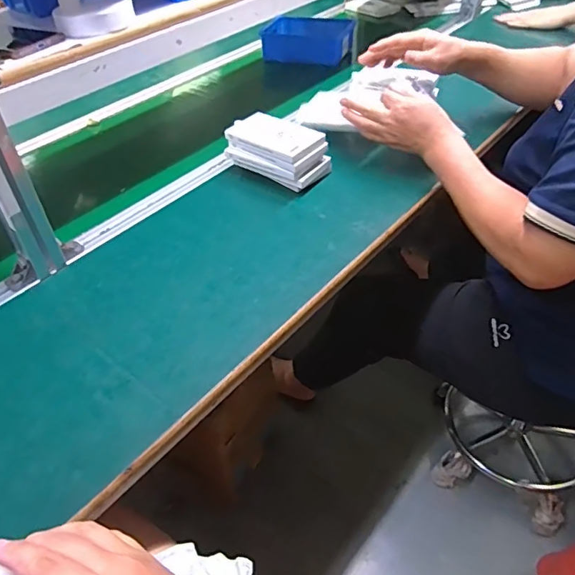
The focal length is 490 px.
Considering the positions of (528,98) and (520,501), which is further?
(520,501)

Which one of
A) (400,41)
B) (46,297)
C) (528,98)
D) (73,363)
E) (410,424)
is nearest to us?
(73,363)

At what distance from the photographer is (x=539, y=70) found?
835mm

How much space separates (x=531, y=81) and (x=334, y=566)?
1.006 m

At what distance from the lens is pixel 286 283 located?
0.598 m

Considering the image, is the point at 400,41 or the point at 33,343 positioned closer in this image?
the point at 33,343

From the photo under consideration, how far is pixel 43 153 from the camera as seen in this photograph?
0.900 m

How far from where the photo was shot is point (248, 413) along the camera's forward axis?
1.023 m

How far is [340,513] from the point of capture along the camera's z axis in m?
1.129

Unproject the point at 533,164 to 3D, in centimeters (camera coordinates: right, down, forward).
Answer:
(32.7, -16.5, 67.5)

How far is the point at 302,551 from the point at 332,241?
75.5cm

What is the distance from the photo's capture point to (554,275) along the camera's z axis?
24.17 inches

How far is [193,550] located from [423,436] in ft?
2.855

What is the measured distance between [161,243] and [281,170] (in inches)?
8.16

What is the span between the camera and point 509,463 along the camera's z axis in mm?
1216

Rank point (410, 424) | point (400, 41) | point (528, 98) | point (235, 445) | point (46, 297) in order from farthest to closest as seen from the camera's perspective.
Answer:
1. point (410, 424)
2. point (235, 445)
3. point (528, 98)
4. point (400, 41)
5. point (46, 297)

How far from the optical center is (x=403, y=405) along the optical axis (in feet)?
4.049

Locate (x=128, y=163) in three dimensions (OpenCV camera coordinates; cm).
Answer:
(-36.7, -28.3, 108.9)

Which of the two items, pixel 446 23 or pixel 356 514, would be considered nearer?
pixel 356 514

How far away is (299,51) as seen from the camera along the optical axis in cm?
119.0

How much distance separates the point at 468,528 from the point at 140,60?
110.6 cm

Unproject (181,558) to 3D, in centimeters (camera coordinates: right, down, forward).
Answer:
(-10.8, 26.9, 48.2)

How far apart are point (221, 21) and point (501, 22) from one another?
0.875 metres
